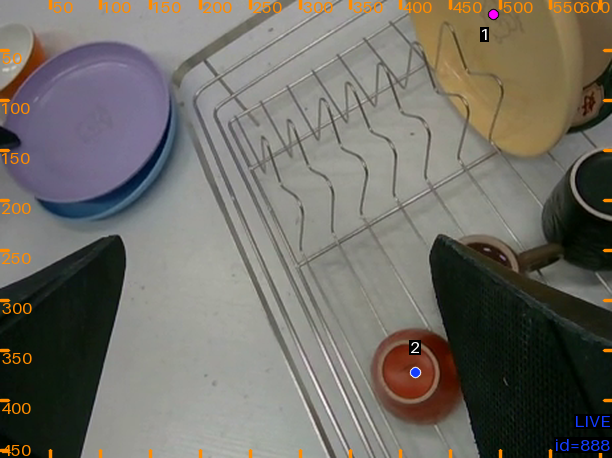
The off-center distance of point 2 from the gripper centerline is 9 cm to the right.
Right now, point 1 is 30 cm from the gripper tips.
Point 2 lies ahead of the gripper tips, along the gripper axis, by 3 cm.
